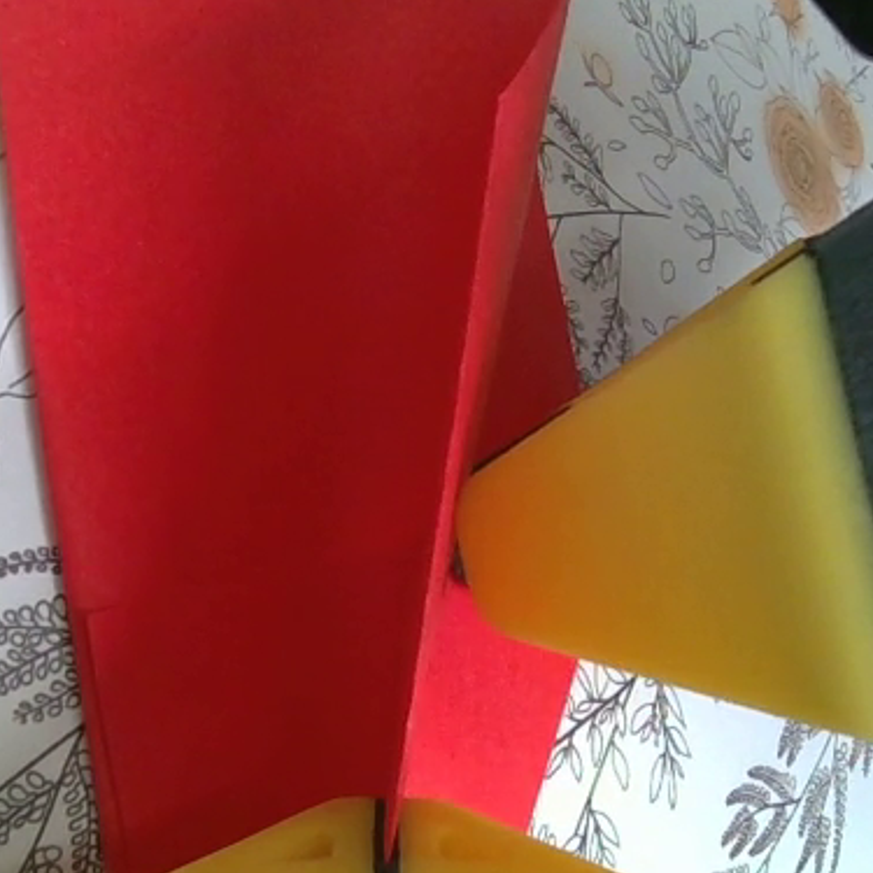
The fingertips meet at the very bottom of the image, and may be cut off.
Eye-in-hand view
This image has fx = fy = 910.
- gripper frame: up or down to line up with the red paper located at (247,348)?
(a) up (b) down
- a
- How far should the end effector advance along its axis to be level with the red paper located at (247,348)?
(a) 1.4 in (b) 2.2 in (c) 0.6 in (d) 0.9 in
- a
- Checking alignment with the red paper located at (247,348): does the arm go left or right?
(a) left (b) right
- a
